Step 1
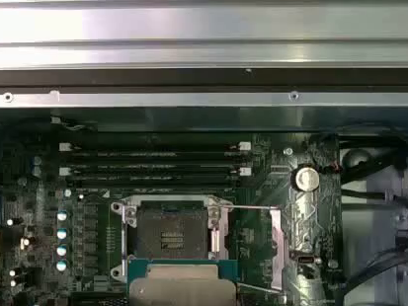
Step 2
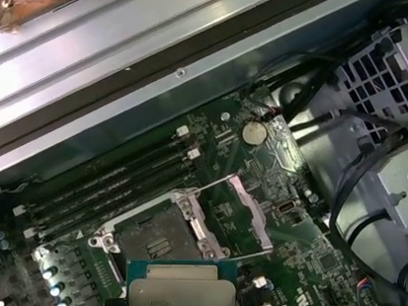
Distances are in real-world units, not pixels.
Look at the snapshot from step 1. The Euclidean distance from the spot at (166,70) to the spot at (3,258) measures 234 millimetres.
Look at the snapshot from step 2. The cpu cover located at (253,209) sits 277 millimetres from the camera.
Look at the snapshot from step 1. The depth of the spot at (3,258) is 311 millimetres.
